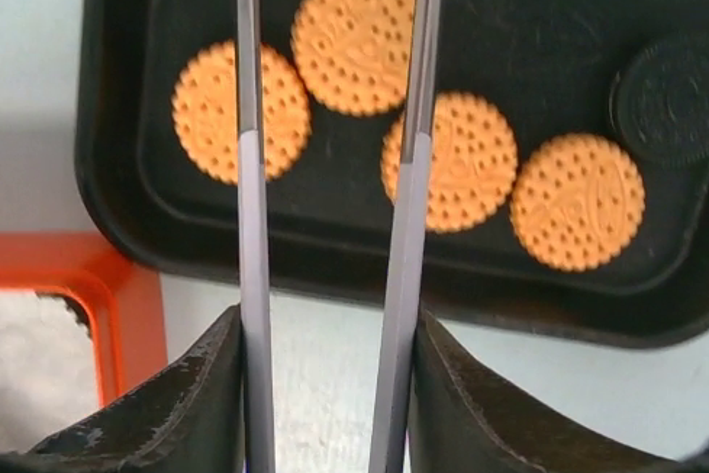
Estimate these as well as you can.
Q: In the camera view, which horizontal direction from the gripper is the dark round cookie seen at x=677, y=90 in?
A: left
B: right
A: B
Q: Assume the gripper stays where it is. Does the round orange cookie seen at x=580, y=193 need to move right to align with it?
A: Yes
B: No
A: B
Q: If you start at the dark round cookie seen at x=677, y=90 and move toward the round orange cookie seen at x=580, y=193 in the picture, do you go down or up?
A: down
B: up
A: A
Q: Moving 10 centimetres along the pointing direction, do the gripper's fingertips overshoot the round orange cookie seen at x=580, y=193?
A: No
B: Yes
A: B
